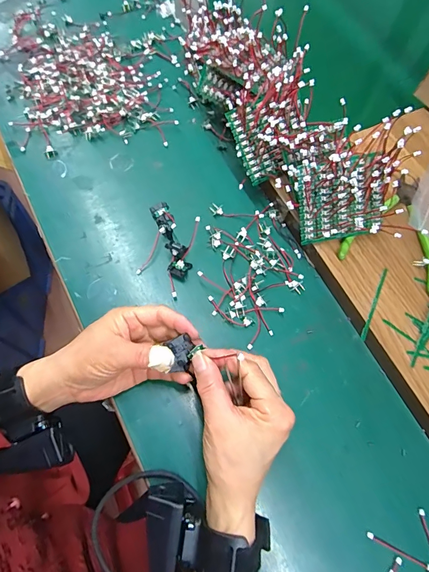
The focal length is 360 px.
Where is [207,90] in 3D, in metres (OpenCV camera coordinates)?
(-0.008, -0.234, 0.431)

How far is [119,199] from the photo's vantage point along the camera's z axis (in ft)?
1.425

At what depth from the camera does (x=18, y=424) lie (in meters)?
0.318

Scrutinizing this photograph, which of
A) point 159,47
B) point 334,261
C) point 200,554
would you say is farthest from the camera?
point 159,47

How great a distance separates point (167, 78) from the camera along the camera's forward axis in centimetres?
50.4

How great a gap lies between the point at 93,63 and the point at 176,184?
0.223m

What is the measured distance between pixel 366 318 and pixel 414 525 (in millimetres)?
187

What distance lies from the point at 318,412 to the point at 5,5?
72.8 centimetres

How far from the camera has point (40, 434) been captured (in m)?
0.315

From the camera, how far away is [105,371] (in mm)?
304

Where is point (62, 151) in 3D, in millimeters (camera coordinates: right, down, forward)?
(-192, -170, 457)

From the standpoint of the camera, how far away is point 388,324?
1.187ft

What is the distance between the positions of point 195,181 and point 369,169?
19.9 centimetres

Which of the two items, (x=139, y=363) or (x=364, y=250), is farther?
(x=364, y=250)

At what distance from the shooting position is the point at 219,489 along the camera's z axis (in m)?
0.261

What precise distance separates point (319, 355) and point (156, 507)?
20.4 cm

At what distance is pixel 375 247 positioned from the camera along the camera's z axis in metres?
0.395

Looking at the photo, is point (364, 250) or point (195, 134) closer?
point (364, 250)

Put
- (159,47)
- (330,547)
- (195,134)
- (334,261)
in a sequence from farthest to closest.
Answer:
1. (159,47)
2. (195,134)
3. (334,261)
4. (330,547)

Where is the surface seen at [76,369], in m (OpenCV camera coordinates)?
(-0.116, 0.070, 0.303)

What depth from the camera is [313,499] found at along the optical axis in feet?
1.076

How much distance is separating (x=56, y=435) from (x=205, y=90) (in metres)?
0.404

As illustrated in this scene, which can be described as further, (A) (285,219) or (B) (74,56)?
(B) (74,56)
